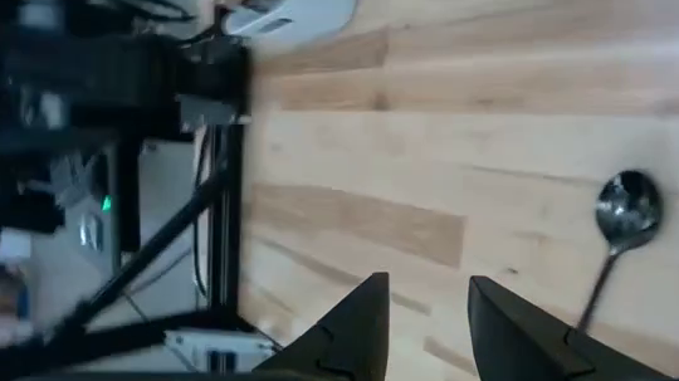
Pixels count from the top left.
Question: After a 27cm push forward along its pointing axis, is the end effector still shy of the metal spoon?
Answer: No.

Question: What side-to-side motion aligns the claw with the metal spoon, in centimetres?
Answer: Right: 13.2cm.

